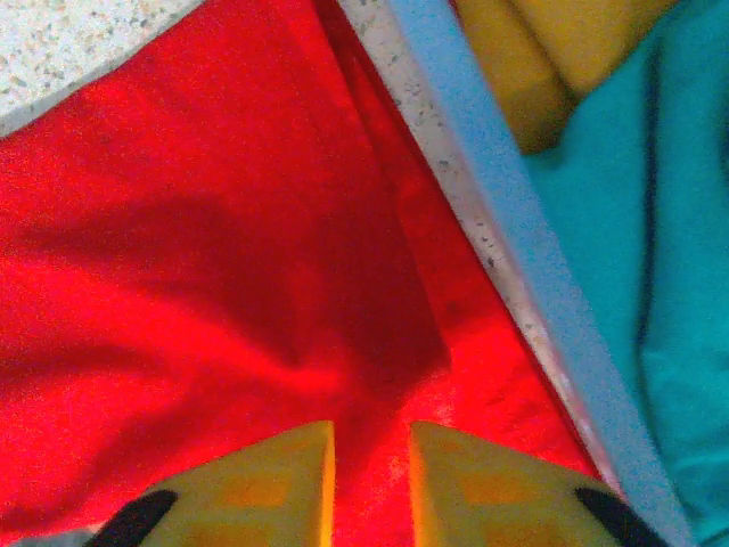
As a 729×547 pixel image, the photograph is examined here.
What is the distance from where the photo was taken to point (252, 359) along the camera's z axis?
0.147 metres

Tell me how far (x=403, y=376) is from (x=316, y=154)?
0.243ft

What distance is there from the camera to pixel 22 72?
0.149 meters

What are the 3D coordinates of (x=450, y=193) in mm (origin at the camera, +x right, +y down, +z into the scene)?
(25, -26, 135)

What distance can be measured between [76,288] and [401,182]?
0.116m

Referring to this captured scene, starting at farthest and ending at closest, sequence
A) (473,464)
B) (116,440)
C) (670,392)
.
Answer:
(116,440) > (670,392) > (473,464)

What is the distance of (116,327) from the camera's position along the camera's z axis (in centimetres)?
15.3

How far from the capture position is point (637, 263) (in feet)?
0.414

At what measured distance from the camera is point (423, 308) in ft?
0.450

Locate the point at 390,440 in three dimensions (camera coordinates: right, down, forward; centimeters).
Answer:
(0.8, 5.3, 14.4)

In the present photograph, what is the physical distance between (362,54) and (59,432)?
0.170m

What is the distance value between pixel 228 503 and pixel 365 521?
99 millimetres

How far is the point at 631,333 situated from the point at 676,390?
0.066 feet

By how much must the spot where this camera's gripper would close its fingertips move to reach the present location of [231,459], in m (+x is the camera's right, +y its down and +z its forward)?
(-0.023, -0.005, -0.020)

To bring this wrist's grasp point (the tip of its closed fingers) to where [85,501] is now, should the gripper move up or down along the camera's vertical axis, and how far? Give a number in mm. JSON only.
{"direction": "down", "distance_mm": 50}

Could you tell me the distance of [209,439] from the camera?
0.504 ft

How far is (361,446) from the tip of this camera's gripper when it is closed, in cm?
5.6

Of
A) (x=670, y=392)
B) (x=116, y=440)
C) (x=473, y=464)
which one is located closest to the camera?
(x=473, y=464)

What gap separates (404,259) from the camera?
137 millimetres

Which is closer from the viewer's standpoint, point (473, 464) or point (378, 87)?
point (473, 464)

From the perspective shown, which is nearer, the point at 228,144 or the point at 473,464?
the point at 473,464

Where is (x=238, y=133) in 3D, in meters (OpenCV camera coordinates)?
(-0.040, -0.045, 0.139)

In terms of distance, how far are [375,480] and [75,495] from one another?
4.60 inches

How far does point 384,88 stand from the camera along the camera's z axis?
0.430ft

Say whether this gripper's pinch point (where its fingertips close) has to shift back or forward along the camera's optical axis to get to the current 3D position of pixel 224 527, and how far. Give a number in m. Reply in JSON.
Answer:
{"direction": "back", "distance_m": 0.035}

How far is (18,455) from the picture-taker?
0.169 meters
